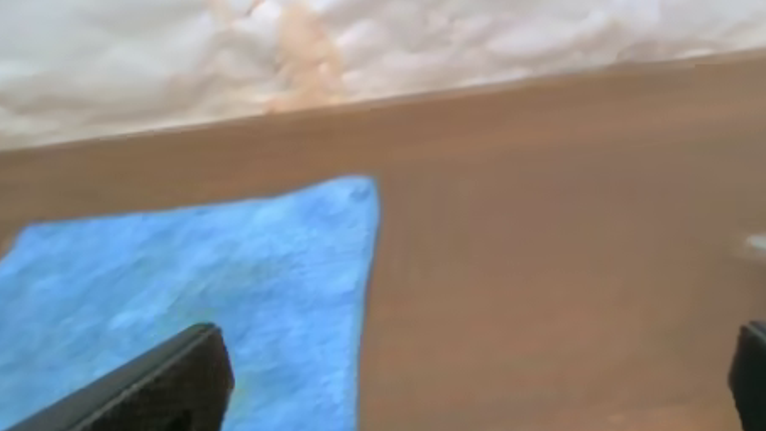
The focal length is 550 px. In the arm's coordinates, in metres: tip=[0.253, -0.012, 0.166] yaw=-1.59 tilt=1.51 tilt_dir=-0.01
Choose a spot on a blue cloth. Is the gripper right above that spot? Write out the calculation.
Blue cloth: at (159, 313)
Where the gripper would land: below the picture
Offset right in the picture ≈ -0.229 m
Offset up in the picture ≈ 0.177 m
Picture right, in the arm's axes = (cos(yaw), sin(yaw)) = (cos(-1.59), sin(-1.59)) = (-0.019, -1.000)
Picture up, in the arm's axes = (-sin(yaw), cos(yaw)) = (1.000, -0.019)
Move = offset right * picture right + offset up * picture up = -0.229 * (-0.019, -1.000) + 0.177 * (1.000, -0.019) = (0.181, 0.226) m
Target = tip + move = (0.253, -0.012) + (0.181, 0.226) = (0.434, 0.214) m
Distance to move = sqrt(0.181^2 + 0.226^2) = 0.290 m
Lined up (within 0.02 m)? 0.290 >= 0.02, so no
